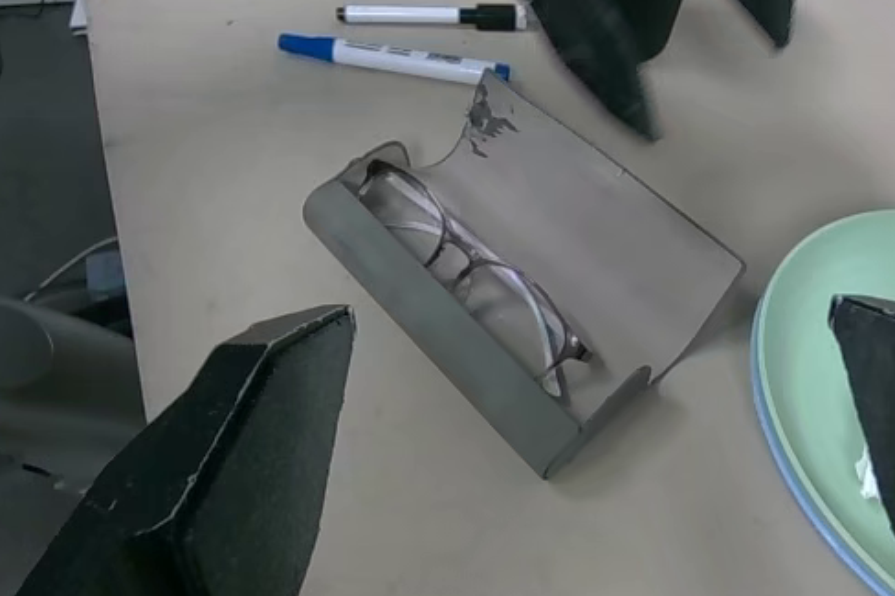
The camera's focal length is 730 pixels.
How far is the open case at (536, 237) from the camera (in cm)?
30.8
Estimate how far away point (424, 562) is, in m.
0.240
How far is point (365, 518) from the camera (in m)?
0.247
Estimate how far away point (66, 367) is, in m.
0.423
